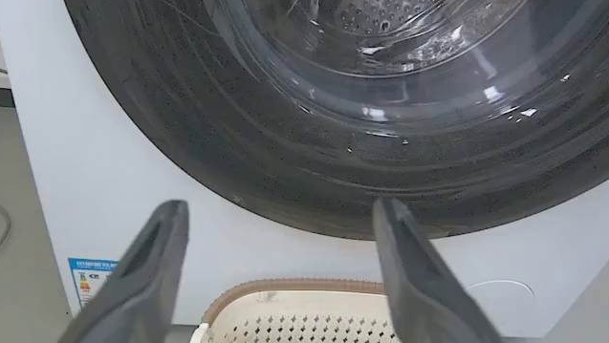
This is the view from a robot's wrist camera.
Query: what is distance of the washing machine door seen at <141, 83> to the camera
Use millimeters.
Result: Approx. 337 millimeters
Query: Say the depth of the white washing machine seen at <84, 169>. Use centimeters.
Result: Approx. 41.7 centimeters
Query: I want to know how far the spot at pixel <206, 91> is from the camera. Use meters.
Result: Approx. 0.354 meters
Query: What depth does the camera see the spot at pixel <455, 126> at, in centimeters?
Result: Approx. 41.5 centimeters
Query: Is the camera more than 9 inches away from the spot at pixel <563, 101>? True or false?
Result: True
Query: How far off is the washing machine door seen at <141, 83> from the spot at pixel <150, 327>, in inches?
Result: Approx. 11.2 inches
